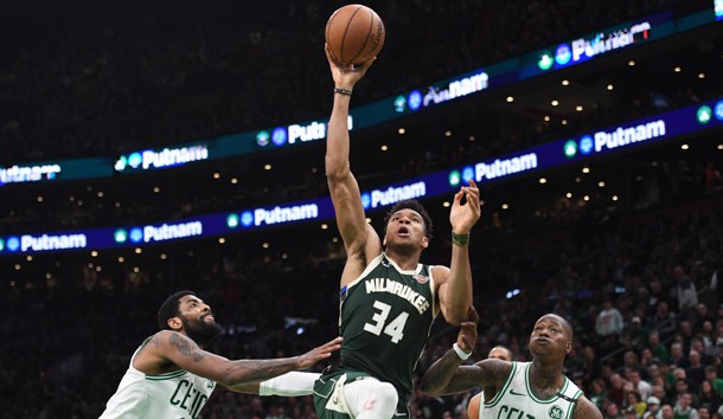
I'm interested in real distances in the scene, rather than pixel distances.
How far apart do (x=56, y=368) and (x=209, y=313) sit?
28.7 m

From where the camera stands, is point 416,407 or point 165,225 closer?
point 416,407

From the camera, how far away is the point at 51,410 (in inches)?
1181

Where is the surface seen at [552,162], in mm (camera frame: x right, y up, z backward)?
(4863, 1189, -27234)

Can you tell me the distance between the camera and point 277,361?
611 cm

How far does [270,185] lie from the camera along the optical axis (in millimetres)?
41250

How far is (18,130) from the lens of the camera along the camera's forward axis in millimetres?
42062

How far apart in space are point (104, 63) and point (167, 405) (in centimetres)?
3879

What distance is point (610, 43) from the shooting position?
26016mm

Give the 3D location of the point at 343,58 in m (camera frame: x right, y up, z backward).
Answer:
(-0.11, 0.93, -6.56)

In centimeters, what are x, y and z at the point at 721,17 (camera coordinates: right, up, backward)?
(800, 428, -2384)

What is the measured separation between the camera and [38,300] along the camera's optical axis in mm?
38406

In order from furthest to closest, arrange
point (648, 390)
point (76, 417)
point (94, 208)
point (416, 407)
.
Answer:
1. point (94, 208)
2. point (76, 417)
3. point (416, 407)
4. point (648, 390)

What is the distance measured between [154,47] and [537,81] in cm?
2145

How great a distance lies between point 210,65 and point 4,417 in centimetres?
1745

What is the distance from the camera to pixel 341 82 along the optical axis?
6.44 metres

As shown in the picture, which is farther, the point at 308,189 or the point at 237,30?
the point at 237,30

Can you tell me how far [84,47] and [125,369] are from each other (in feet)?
61.3

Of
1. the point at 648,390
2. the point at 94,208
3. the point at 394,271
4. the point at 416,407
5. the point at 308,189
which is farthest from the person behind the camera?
the point at 94,208

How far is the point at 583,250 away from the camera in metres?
25.7

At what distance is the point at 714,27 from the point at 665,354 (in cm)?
1117

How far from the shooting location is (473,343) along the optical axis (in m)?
6.20

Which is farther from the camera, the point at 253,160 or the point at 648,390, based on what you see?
the point at 253,160
